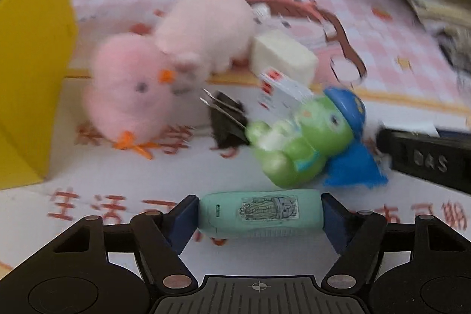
(1) If a text caption were centered exactly between the white block at (284, 54) and the pink pig plush at (206, 27), on which side of the caption would the pink pig plush at (206, 27) be: right or left?
Solution: left
(2) Which direction, right or left in the image, do you nudge the pink chick plush at (128, 87) to move it farther from the blue cap at (351, 109)?
Solution: left
(3) Suppose the picture is rotated 270 degrees clockwise. Is the pink chick plush at (128, 87) then in the top or bottom half?
Solution: bottom
(4) If a plate must go to the right of both the blue cap at (351, 109) and the pink pig plush at (206, 27) in the image, which one must it go beside, the pink pig plush at (206, 27) or the blue cap at (351, 109)?
Solution: the blue cap
(5) If depth is the z coordinate along the optical axis, pointing away from the lens, is the depth of the white block at (284, 54) higher than that of the pink chick plush at (128, 87)?
Solution: yes
